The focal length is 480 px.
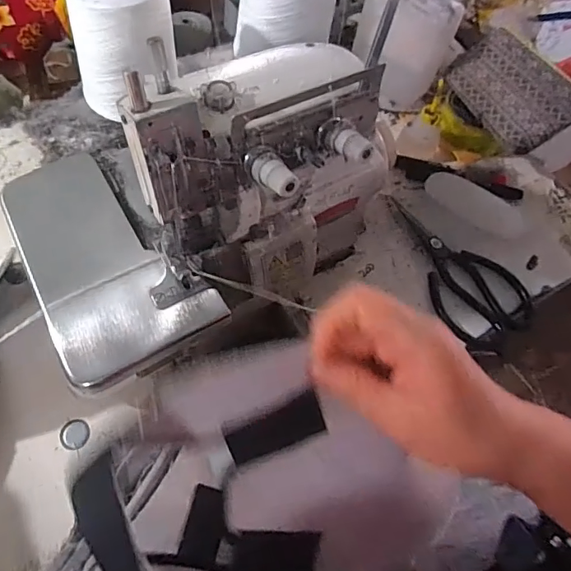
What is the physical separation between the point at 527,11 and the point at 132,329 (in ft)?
2.448

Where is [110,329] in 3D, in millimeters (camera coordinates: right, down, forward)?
(-135, 33, 362)

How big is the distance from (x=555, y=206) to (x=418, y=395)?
459 millimetres

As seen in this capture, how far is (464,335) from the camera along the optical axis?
1.735 ft

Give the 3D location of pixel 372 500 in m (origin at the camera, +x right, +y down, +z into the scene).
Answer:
(0.053, 0.136, 0.341)

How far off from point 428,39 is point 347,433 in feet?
1.580

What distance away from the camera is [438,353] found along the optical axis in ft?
0.882

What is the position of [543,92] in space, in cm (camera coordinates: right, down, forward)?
(28.9, -22.2, 56.1)

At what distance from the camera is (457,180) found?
1.903 feet

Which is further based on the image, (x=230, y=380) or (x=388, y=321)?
(x=230, y=380)

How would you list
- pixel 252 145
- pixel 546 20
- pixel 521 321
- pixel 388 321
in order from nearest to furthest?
pixel 388 321
pixel 252 145
pixel 521 321
pixel 546 20

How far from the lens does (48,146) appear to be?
551 mm

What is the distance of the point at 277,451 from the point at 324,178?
227 mm

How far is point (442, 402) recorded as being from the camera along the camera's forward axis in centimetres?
26.9

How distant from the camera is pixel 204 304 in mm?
381

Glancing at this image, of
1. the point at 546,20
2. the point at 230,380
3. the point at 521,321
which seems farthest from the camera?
the point at 546,20

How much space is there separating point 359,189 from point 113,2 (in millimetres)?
316

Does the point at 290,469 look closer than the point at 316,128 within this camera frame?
Yes

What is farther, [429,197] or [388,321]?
[429,197]

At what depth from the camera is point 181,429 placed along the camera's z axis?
0.270 m

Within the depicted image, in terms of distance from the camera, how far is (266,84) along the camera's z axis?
36.2 cm

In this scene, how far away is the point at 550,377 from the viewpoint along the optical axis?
573 millimetres

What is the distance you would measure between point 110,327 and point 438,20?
1.640ft
